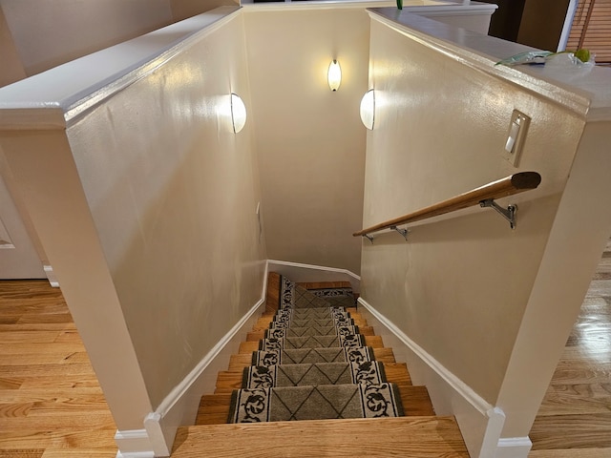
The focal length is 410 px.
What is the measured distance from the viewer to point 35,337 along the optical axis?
243 centimetres

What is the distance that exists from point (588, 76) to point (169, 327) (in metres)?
1.52

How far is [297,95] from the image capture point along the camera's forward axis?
3867 millimetres

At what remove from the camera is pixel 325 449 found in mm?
1584

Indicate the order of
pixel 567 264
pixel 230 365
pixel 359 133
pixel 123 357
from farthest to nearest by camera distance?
pixel 359 133
pixel 230 365
pixel 123 357
pixel 567 264

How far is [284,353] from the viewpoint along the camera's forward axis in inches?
107

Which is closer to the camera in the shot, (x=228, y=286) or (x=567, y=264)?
(x=567, y=264)

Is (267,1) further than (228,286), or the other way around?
(267,1)

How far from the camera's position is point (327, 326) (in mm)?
3531

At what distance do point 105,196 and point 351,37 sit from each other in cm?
306

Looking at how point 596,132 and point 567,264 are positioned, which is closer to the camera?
point 596,132

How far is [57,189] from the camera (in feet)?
3.29

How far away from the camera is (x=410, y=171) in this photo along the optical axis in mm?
2111

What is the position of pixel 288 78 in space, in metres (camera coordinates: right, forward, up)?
(-0.15, 3.76, 1.37)

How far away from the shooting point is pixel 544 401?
177cm

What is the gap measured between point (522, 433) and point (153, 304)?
1392mm

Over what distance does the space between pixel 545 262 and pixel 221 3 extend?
324 cm

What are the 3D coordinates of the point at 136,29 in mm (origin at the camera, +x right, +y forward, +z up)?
(-1260, 3074, 1495)

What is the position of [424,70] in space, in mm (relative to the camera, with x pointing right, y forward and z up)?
(516, 1784, 690)

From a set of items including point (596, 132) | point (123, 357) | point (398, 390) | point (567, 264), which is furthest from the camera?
point (398, 390)

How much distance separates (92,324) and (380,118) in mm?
2133

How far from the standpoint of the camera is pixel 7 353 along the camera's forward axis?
7.60 ft

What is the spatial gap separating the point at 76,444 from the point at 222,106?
1.85 m
